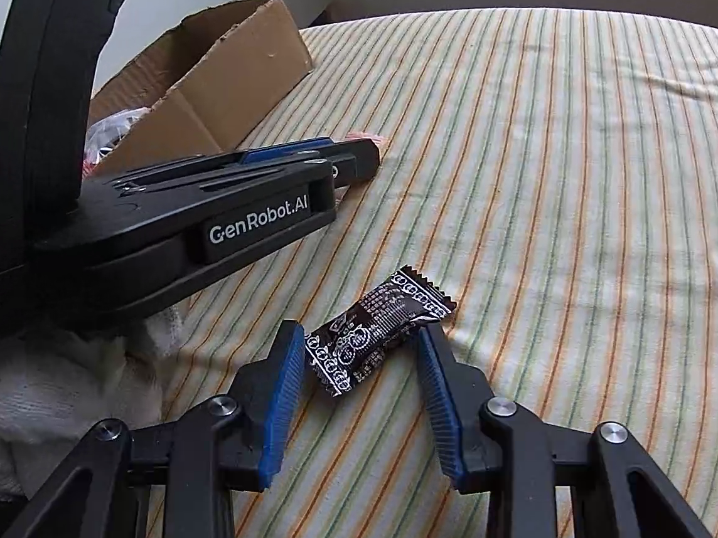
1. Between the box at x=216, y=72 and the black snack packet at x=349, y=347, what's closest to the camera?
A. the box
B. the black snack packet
B.
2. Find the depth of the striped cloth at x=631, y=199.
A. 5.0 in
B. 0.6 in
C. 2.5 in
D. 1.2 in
A.
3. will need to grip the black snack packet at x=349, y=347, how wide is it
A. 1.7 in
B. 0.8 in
B.
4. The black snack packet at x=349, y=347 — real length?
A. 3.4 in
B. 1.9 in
B.
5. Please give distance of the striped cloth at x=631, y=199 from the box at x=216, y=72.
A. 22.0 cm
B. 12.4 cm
A.
